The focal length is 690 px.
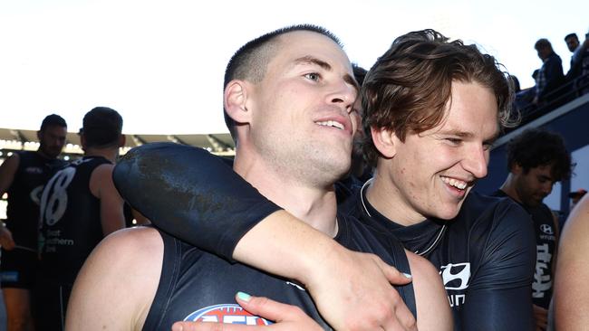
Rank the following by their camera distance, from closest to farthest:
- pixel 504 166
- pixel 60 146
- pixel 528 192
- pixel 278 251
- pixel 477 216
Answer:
pixel 278 251 → pixel 477 216 → pixel 528 192 → pixel 60 146 → pixel 504 166

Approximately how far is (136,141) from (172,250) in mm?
35125

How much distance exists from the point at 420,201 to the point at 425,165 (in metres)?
0.13

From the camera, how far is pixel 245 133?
7.13ft

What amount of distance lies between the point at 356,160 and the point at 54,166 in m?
4.07

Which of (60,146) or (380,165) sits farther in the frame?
(60,146)

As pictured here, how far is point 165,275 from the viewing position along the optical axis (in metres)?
1.71

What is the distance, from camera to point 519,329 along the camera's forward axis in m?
2.32

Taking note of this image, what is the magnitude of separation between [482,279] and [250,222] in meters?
1.12

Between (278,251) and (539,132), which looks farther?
(539,132)

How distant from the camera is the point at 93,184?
4.98 metres

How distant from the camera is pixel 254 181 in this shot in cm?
207

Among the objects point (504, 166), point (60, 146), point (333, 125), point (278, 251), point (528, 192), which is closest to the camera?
point (278, 251)

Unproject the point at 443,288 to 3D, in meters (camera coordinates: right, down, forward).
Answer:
(0.43, 0.36, 2.00)

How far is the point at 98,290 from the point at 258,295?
40cm

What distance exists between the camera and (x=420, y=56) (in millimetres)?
2742

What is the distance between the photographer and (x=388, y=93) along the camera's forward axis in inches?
110

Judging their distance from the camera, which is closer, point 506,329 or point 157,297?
point 157,297

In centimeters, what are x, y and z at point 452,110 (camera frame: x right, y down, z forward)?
(58, -20, 251)

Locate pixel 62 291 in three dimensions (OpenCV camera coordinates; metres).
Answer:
(-1.70, 0.92, 5.00)

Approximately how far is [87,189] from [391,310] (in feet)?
12.5

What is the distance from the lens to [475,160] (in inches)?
95.6

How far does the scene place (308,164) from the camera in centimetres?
195
